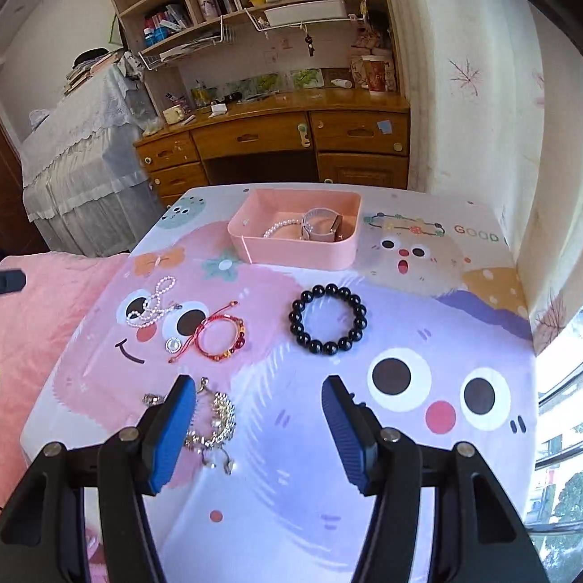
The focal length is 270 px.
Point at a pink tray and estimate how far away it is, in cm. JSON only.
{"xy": [266, 207], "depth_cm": 44.2}
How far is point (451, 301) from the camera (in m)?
0.267
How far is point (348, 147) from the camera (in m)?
0.788
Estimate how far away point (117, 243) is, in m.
1.568
